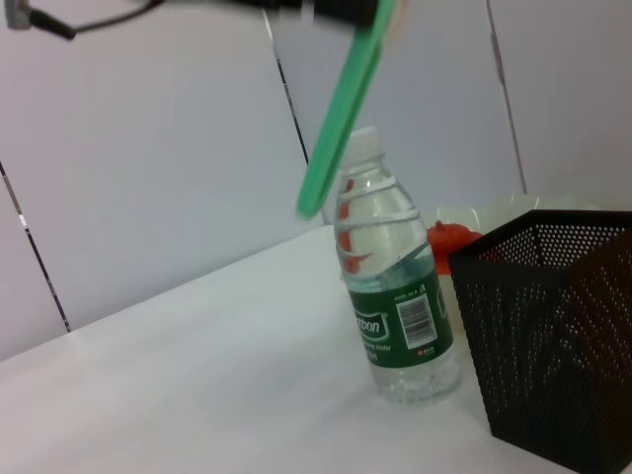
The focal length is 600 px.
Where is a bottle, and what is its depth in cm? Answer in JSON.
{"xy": [385, 252], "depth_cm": 36.4}
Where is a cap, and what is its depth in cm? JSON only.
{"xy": [362, 147], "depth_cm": 35.9}
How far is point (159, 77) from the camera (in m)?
0.824
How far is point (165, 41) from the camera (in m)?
0.821
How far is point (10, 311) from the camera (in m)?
0.779
